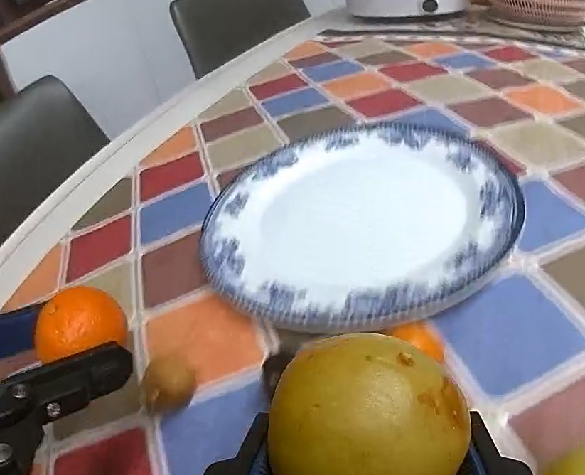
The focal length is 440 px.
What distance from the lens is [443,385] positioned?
88 millimetres

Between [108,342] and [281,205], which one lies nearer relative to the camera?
[108,342]

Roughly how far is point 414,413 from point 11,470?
0.322ft

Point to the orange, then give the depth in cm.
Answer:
(79, 324), 14.3 cm

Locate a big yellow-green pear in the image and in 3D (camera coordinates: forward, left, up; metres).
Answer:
(367, 431), at (0.080, -0.014, -0.038)

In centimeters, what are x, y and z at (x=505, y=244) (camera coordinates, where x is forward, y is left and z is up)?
(22.5, -11.8, -0.2)

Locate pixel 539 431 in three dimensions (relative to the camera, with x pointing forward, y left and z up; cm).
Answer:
(15.4, -10.6, -8.2)

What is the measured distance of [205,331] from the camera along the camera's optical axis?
0.251m

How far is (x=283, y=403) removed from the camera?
0.301 ft

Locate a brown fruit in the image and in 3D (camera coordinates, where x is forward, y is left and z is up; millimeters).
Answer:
(168,381), at (202, 63, -68)

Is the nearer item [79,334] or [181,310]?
[79,334]

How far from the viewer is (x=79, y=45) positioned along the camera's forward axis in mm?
947

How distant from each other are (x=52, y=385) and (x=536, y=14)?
783 millimetres

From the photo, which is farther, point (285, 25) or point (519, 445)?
point (285, 25)

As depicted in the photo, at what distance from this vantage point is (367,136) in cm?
36.3

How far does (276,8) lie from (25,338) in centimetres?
102.6

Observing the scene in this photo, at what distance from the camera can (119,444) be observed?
0.204 metres

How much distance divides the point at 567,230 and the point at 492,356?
11.5 centimetres

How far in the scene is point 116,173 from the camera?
0.467 meters

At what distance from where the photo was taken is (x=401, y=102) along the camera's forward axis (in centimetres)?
43.5
